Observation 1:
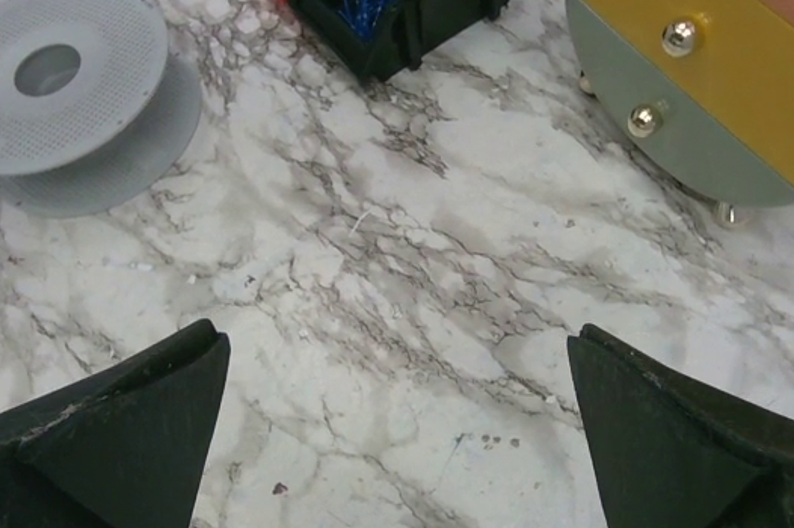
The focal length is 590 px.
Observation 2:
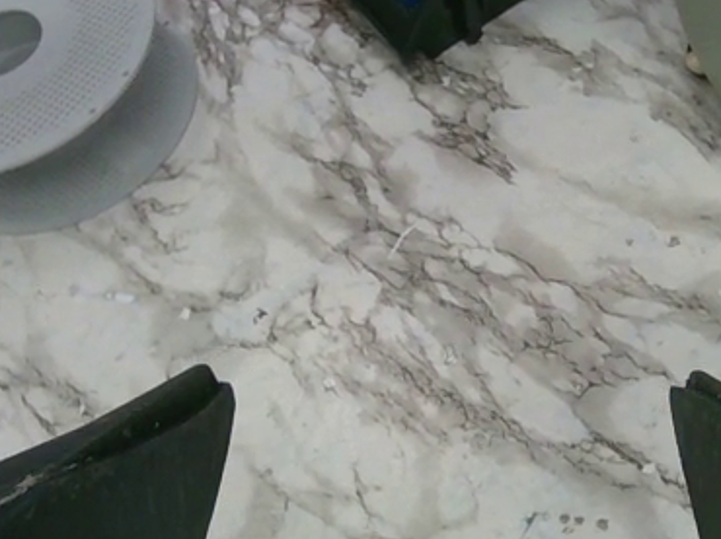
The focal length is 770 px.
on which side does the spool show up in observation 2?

left

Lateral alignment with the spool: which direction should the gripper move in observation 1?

left

